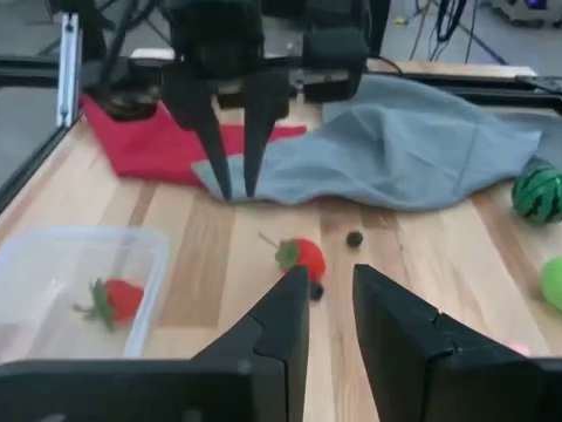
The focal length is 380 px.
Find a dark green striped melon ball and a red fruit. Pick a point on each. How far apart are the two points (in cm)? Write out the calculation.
Dark green striped melon ball: pixel (547, 188), depth ≈ 37.1 cm
Red fruit: pixel (300, 252), depth ≈ 31.7 cm
Gap in the image plane ≈ 25.0 cm
Depth gap = 37.1 − 31.7 = 5.4 cm
Distance = √(gap in the image plane² + depth gap²) = √(25.0² + 5.4²) = 25.6 cm
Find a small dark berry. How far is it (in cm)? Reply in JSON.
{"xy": [355, 238], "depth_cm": 36.7}
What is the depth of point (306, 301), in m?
0.081
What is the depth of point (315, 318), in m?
0.307
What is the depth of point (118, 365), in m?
0.035
